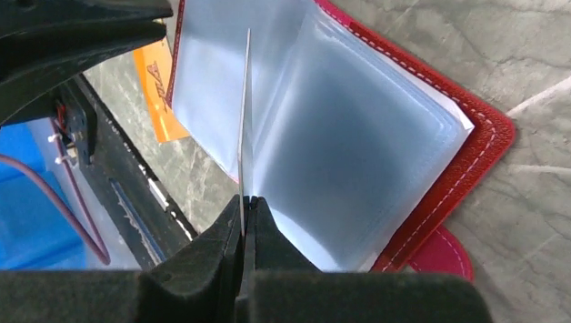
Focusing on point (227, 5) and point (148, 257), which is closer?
point (227, 5)

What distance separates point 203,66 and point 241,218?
0.099 m

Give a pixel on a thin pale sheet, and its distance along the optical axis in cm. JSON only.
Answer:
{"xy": [245, 111], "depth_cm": 16.6}

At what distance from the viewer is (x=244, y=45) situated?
0.163m

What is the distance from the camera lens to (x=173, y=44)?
22.2 centimetres

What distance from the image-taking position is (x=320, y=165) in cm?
15.1

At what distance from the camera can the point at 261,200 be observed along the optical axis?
0.136m

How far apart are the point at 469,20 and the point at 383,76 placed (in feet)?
0.091

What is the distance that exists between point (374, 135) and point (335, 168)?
22 mm

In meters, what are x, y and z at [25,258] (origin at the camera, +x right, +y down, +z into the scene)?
(-0.334, 0.125, 0.488)

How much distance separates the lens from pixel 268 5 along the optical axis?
14.7cm

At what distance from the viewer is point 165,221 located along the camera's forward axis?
30.4cm

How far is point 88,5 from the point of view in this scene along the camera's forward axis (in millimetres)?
149

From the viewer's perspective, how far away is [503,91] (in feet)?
0.345

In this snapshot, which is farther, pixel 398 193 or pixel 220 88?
pixel 220 88

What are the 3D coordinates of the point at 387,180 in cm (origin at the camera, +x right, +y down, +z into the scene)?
(3.3, 0.6, 13.2)

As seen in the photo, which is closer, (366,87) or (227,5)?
(366,87)

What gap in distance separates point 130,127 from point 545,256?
11.10 inches
